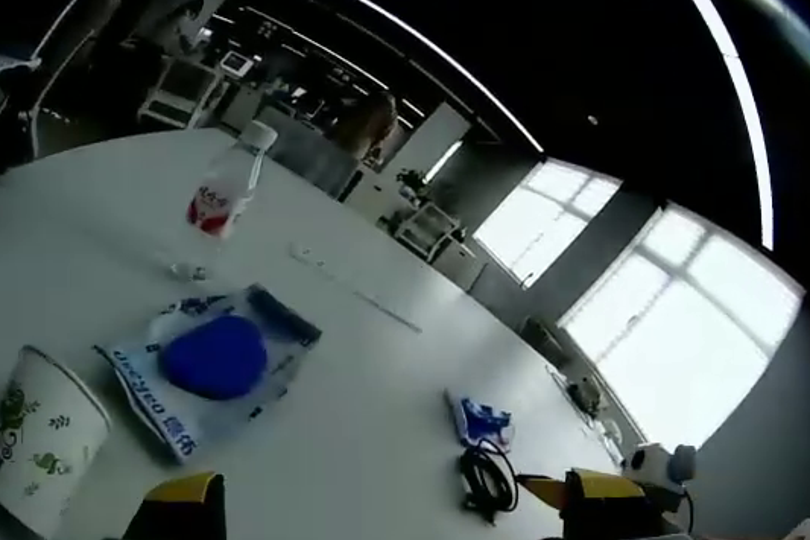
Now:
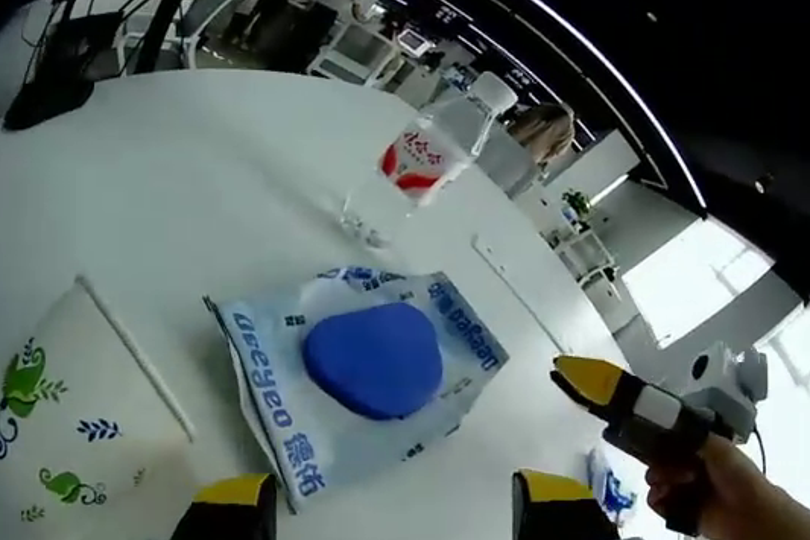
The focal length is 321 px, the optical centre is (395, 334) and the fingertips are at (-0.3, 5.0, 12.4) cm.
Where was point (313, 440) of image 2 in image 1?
[181, 419]
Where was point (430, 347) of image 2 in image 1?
[256, 341]
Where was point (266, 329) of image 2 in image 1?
[135, 357]
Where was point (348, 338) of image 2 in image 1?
[193, 350]
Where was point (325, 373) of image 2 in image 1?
[181, 377]
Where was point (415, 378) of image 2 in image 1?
[247, 365]
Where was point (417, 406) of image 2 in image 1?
[253, 384]
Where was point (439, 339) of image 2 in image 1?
[263, 334]
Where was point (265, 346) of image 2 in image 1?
[136, 367]
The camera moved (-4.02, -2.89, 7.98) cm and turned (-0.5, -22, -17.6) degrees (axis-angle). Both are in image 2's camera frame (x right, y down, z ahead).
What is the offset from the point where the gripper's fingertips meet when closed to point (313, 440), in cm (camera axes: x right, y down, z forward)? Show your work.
Match in image 1: (181, 419)
Lens distortion: large, but it mostly cancels out here
Corrected for the turn = (181, 419) rotated by (0.5, 22, 17.6) degrees = (315, 362)
Parallax in y = 362 − 440 = -78 px
Pixels from centre = 362 − 334 = 28 px
Depth = (focal length × move down − pixels from centre × move ahead) ÷ parallax = (321 × (-2.89) − 28 × 7.98) ÷ (-78) = (-927.69 − 223.44) ÷ (-78) = -1151.13 ÷ (-78) = 14.8 cm
Right of the camera ≈ -4.0 cm
Down from the camera ≈ 5.1 cm
From the fingertips = (right, down, depth) − fingertips = (-4.0, 5.1, 14.8) − (-0.3, 5.0, 12.4) = (-3.7, 0.1, 2.4) cm
Between the fingers? no
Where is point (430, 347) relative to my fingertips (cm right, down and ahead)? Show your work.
Match in image 1: (256, 341)
Lens distortion: too large to triangulate
Depth by eye ≈ 23.7 cm
Right of the camera = (x − centre x) × depth ÷ focal length = (430 − 395) × 23.7 ÷ 321 = 2.6 cm
Down from the camera = (y − centre y) × depth ÷ focal length = (347 − 334) × 23.7 ÷ 321 = 1.0 cm
From the fingertips = (right, down, depth) − fingertips = (2.6, 1.0, 23.7) − (-0.3, 5.0, 12.4) = (2.9, -4.0, 11.3) cm
Between the fingers? no
